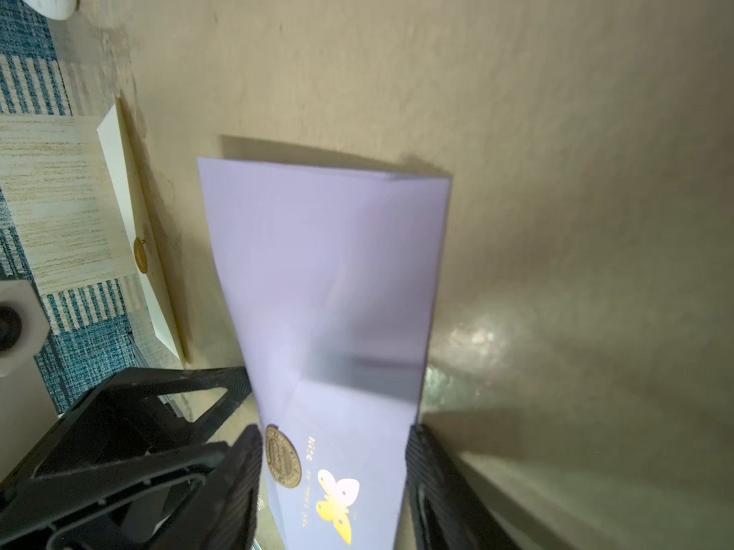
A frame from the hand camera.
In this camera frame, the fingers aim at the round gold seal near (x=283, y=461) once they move down.
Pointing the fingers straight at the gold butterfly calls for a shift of 0.002 meters right and 0.050 meters down.
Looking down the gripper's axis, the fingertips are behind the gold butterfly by 0.018 meters.
